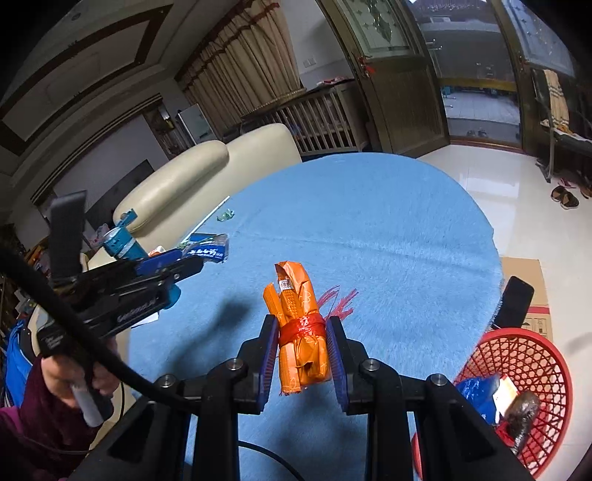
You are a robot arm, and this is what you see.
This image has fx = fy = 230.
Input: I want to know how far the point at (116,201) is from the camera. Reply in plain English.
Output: The distance between the lens and the point at (116,201) is 2.99 metres.
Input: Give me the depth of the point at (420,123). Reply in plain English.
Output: From the viewpoint of this photo, the point at (420,123) is 1.60 metres away.
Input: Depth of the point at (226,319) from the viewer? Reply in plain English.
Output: The range from the camera to the point at (226,319) is 0.35 metres.
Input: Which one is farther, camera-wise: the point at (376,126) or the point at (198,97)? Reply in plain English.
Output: In terms of distance to the camera, between the point at (376,126) and the point at (198,97) the larger belongs to the point at (198,97).
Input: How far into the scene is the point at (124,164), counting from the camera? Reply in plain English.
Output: Along the camera's viewing axis, the point at (124,164) is 2.98 metres out.
